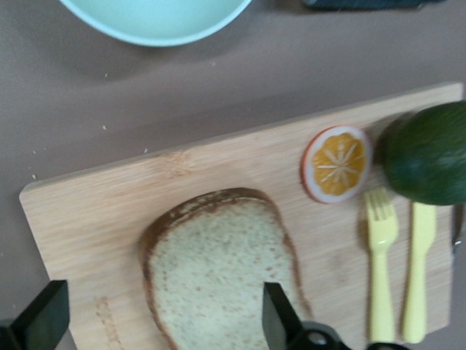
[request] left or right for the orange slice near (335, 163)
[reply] Right.
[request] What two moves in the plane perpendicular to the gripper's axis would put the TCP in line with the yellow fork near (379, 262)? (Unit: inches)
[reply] Right: 6.7 inches / down: 1.3 inches.
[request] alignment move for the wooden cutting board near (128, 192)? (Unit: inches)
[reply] Left: 1.1 inches / up: 1.5 inches.
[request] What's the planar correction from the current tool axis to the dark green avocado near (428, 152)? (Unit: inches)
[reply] Right: 6.3 inches / up: 2.5 inches.
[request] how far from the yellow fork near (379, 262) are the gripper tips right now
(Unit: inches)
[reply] 8.0 inches.
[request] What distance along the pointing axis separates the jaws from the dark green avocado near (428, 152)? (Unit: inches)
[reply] 2.0 inches.
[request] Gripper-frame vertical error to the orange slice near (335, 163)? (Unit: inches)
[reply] Up: 2.1 inches.
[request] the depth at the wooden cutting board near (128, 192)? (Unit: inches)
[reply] 8.6 inches.
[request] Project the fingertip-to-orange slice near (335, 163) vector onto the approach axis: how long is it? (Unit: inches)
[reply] 3.3 inches.
